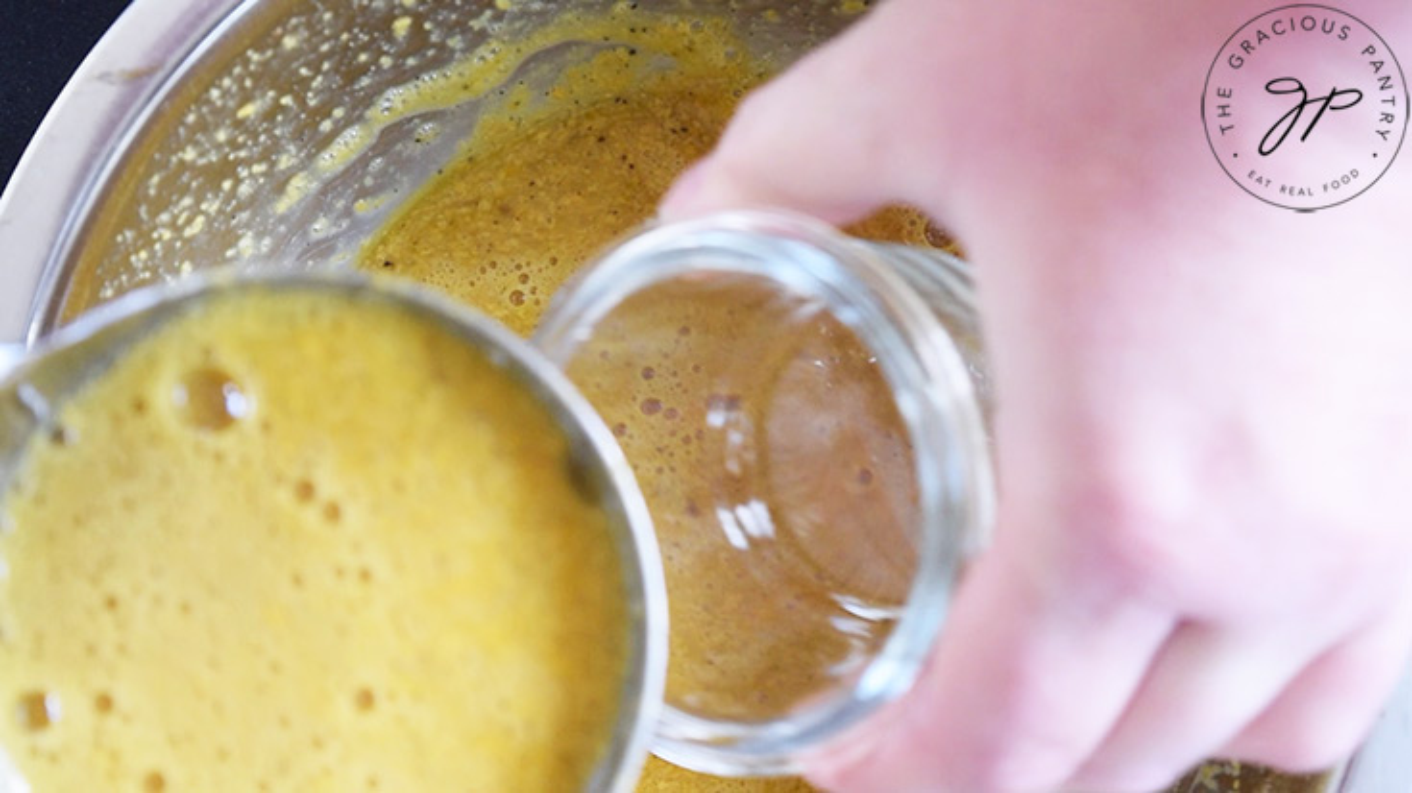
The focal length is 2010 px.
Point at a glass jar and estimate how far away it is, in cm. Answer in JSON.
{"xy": [788, 465], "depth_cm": 27.4}
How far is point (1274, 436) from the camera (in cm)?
22.8
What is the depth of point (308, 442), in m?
0.21
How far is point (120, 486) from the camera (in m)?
0.21
